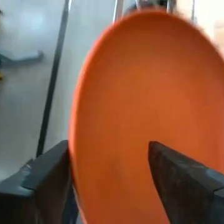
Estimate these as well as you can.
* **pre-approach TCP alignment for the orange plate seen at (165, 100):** 4.7 cm right / 1.2 cm up
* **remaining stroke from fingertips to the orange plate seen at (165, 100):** 5.5 cm
